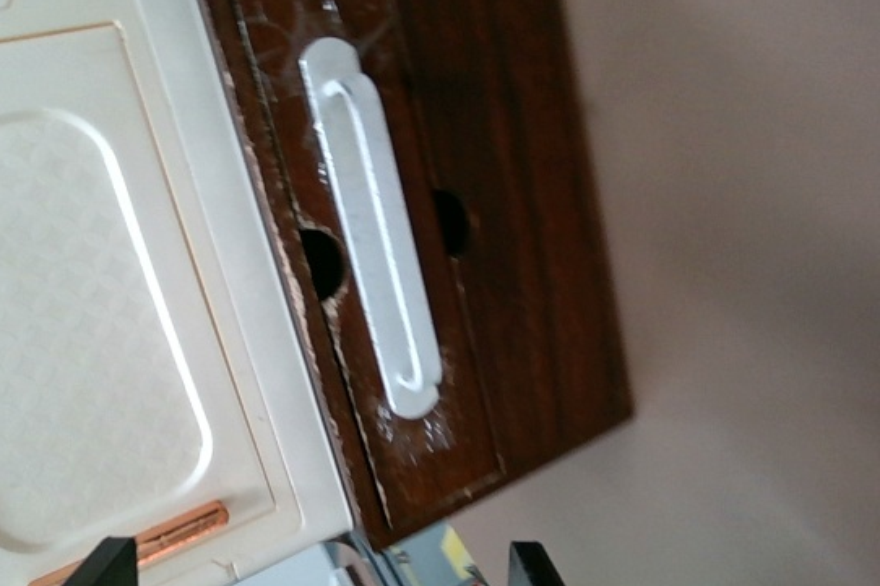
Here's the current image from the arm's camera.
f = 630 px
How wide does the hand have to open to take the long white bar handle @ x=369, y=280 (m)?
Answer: 0.036 meters
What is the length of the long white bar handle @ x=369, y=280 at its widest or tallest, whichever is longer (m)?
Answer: 0.214 meters
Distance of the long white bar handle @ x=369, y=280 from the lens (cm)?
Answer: 34.3 centimeters
